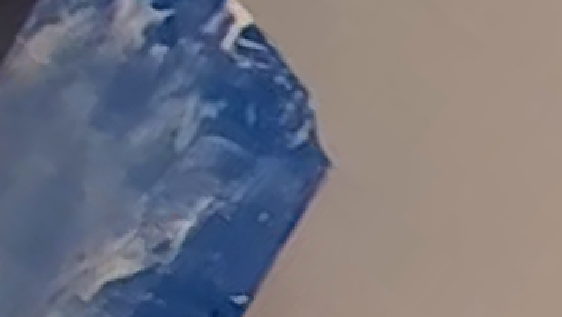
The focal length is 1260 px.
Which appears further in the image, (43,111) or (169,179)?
(169,179)

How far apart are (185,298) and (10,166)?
9.9 centimetres

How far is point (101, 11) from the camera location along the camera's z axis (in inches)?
15.63

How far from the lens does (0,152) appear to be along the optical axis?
0.39 metres

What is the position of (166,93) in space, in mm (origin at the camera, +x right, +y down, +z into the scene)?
(-39, -22, 423)

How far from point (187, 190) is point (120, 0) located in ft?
0.25

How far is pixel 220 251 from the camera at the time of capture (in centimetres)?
46.3

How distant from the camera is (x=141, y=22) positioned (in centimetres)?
40.9

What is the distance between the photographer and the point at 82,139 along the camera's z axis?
16.00 inches

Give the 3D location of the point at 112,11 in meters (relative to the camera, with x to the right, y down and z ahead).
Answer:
(-0.053, -0.047, 0.400)

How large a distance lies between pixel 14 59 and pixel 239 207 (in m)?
0.11

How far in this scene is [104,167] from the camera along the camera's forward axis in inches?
16.35

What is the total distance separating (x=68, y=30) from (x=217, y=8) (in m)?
0.06

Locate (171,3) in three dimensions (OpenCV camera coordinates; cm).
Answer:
(-3.6, -5.1, 41.4)

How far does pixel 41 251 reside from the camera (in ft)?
1.34

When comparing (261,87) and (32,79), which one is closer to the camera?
(32,79)

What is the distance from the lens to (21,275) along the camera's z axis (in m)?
0.41

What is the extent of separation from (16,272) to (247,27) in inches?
4.55

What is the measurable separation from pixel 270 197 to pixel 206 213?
2.9cm

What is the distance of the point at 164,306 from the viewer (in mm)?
455

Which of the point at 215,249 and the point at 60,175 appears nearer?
the point at 60,175
